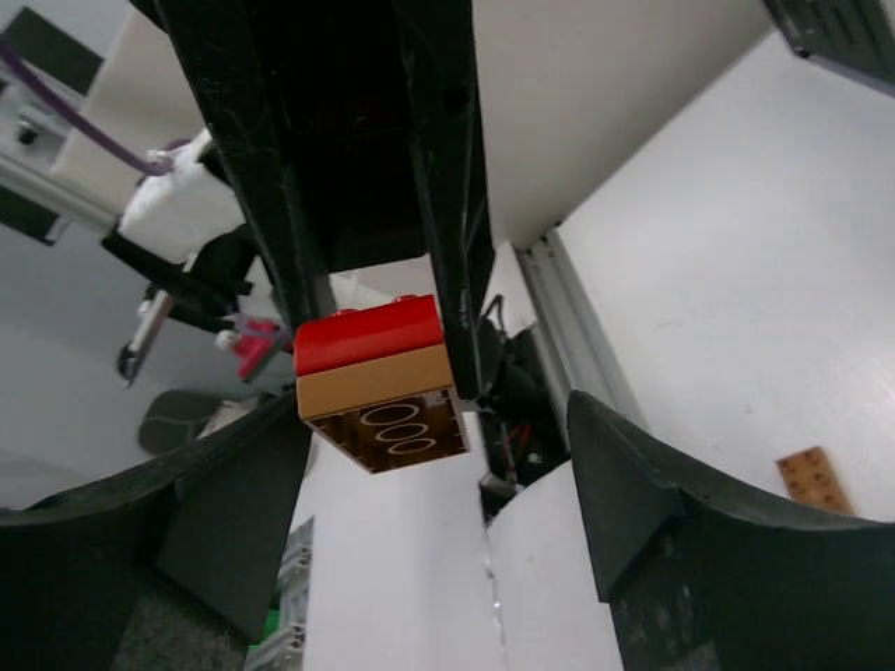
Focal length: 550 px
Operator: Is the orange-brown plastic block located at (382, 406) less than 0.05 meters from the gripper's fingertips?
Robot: Yep.
